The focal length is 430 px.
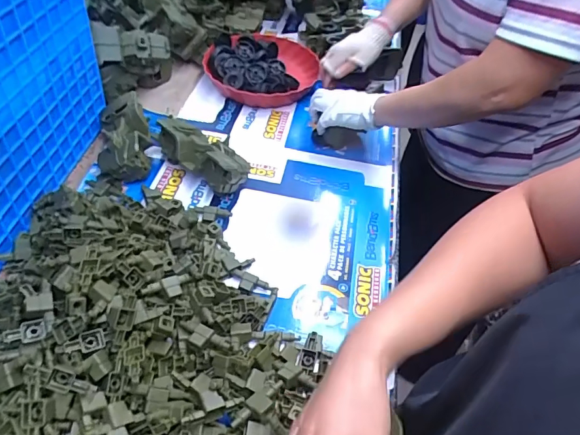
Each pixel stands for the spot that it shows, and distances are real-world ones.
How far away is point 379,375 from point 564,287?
129 millimetres

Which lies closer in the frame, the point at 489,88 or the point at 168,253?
the point at 489,88

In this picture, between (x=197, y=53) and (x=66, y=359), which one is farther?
(x=197, y=53)

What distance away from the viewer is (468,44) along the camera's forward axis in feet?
1.98

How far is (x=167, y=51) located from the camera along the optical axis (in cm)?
83.3

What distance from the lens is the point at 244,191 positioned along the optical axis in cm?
72.4

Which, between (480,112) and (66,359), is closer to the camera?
(66,359)

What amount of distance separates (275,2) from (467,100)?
2.388ft

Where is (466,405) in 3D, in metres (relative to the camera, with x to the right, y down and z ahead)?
(0.103, 0.110, 0.249)

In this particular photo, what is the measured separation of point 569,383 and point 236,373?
0.36m

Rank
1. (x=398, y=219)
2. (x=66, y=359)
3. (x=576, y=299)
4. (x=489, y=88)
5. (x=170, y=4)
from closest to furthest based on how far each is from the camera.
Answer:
(x=576, y=299)
(x=66, y=359)
(x=489, y=88)
(x=398, y=219)
(x=170, y=4)

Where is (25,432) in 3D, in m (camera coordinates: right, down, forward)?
(-0.235, 0.191, 0.379)

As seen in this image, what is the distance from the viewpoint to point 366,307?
0.59 metres

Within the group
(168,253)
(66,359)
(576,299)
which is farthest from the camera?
(168,253)

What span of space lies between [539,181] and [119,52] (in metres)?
0.71

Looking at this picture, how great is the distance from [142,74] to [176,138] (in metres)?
0.23

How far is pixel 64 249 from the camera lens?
0.53m

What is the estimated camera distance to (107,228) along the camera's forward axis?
1.874 feet

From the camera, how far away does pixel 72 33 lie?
24.24 inches

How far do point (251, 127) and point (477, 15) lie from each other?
0.44m

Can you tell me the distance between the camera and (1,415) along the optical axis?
0.39 metres

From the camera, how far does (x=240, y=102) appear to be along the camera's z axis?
0.87 meters

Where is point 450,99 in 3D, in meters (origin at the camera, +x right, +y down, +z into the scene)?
(0.208, -0.153, 0.551)
